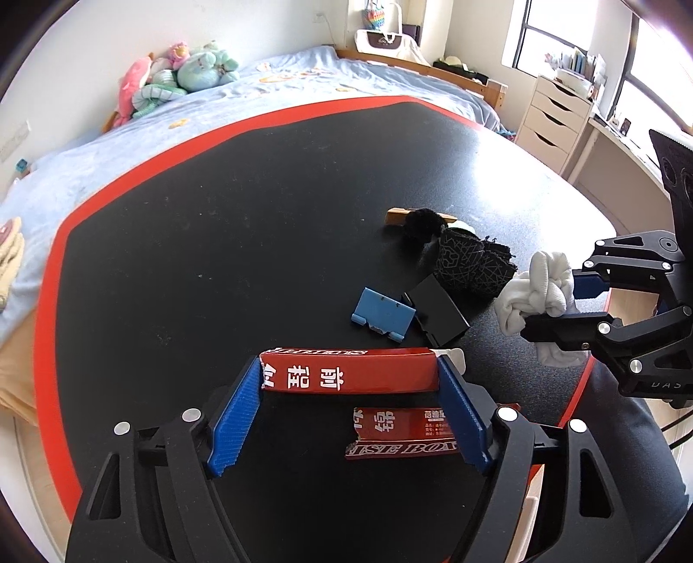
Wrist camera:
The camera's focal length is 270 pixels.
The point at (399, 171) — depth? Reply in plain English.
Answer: The point at (399, 171) sits 254 mm from the camera.
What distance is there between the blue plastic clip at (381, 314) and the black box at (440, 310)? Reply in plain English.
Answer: The segment joining the blue plastic clip at (381, 314) and the black box at (440, 310) has a length of 35 mm.
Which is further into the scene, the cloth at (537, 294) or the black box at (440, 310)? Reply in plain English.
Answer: Of the cloth at (537, 294) and the black box at (440, 310), the one with the larger depth is the black box.
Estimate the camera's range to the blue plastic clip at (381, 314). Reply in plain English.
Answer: The range from the camera to the blue plastic clip at (381, 314) is 149 mm.
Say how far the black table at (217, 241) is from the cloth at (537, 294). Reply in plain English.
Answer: The direct distance between the black table at (217, 241) and the cloth at (537, 294) works out to 213 mm.
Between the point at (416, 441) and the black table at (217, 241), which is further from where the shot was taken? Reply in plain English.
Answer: As for the black table at (217, 241) and the point at (416, 441), the farther away is the black table at (217, 241).
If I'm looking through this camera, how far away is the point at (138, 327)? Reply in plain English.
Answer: The distance between the lens and the point at (138, 327) is 140 mm.
